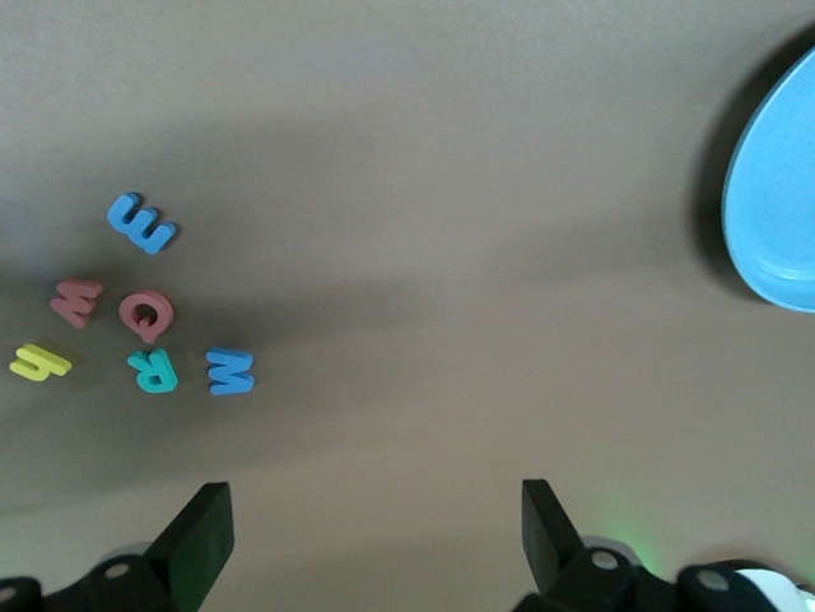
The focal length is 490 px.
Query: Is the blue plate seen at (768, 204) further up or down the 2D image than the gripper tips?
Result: up
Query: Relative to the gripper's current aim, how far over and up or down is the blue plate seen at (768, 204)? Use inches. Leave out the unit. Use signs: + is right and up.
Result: [+9.9, +4.3]
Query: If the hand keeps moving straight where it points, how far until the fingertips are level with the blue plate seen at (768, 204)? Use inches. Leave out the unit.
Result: 6.8
